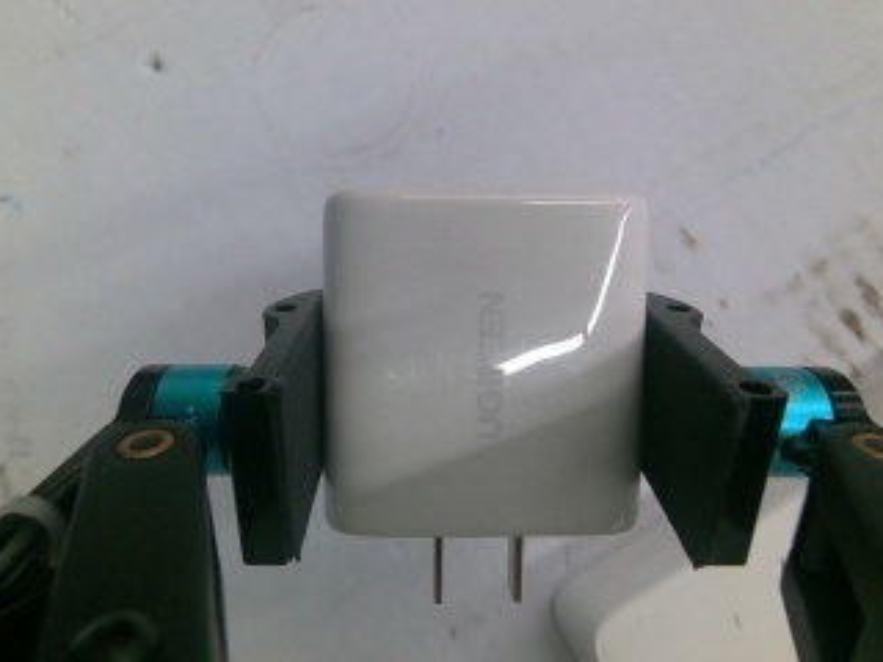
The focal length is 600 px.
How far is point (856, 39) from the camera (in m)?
0.208
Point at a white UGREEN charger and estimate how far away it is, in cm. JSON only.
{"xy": [484, 288], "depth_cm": 9.2}
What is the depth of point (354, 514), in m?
0.096
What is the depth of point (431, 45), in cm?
18.9
